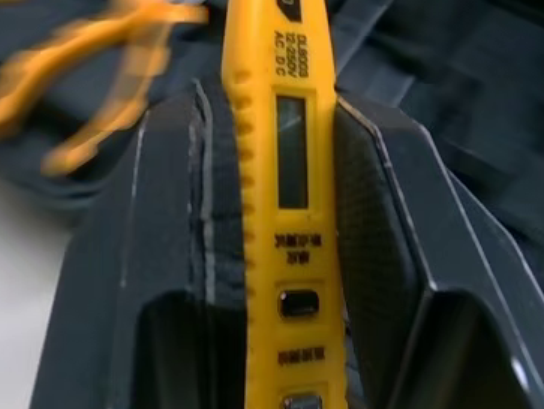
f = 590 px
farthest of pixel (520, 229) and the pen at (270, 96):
pixel (520, 229)
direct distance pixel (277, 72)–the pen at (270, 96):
0.2 inches
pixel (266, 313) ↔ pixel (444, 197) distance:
1.0 inches
